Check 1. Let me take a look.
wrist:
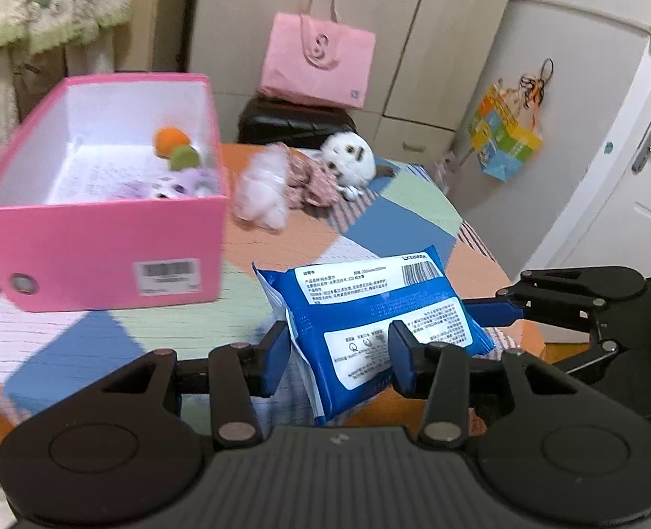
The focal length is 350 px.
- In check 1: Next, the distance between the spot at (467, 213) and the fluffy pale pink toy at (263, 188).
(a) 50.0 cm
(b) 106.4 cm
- b
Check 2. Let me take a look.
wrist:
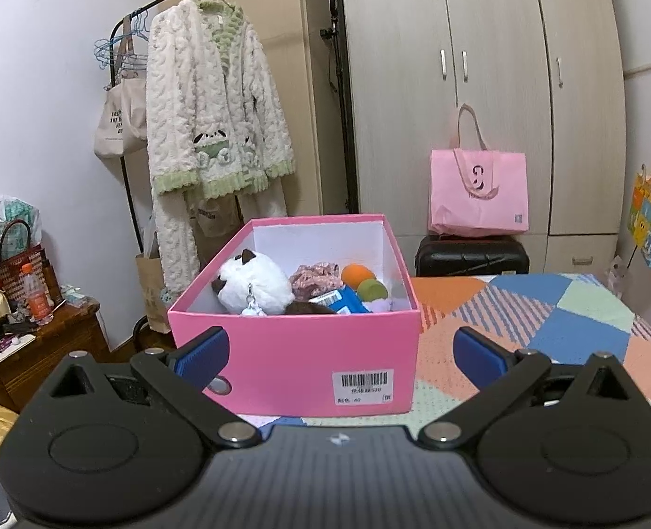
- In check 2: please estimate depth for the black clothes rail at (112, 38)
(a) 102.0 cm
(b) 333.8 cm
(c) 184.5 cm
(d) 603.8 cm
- a
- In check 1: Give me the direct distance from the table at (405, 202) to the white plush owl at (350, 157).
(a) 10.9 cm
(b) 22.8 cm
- a
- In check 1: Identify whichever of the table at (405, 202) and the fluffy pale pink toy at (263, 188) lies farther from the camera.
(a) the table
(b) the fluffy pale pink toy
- a
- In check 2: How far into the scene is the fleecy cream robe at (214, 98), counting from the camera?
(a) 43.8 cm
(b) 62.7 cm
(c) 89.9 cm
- c
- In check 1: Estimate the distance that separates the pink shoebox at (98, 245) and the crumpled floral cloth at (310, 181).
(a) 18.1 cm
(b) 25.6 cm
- b
